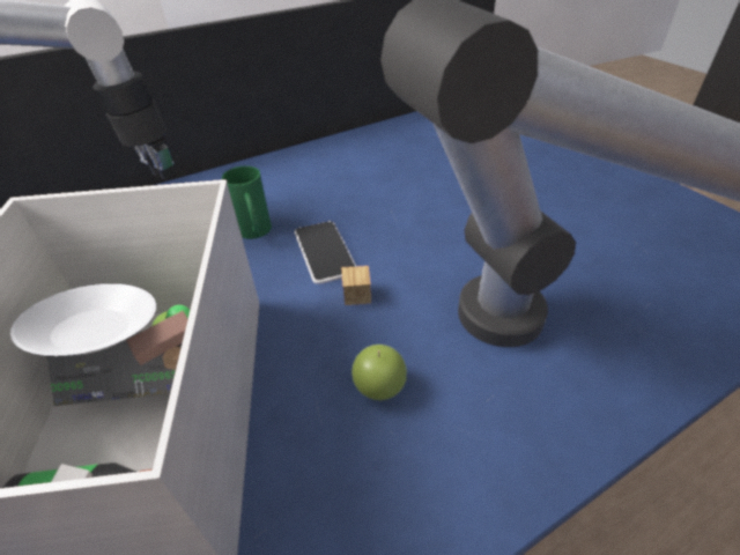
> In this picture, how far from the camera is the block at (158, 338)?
51.9 cm
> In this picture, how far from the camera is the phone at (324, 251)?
80.6 cm
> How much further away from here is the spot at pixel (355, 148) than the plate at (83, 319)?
56.0 cm
